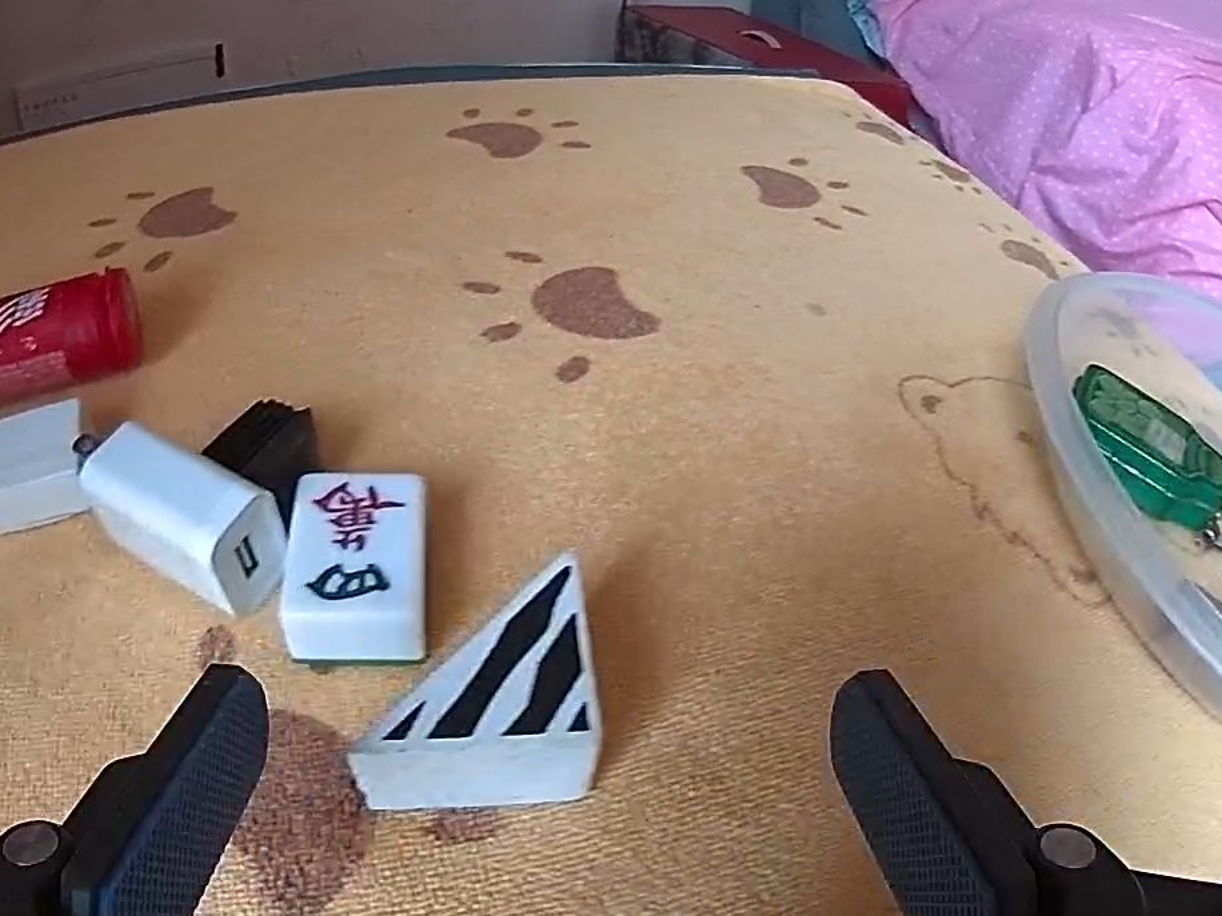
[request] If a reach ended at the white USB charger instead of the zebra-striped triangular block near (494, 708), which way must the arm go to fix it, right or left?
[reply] Right
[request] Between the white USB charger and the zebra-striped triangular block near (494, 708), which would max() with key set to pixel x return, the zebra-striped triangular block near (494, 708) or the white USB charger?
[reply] The zebra-striped triangular block
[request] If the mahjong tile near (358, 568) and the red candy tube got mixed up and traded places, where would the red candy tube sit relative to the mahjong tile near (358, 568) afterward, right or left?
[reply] Right
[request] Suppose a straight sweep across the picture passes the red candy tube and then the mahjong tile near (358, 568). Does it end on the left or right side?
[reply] Right
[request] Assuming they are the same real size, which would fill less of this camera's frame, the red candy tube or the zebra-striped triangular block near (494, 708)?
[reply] The red candy tube
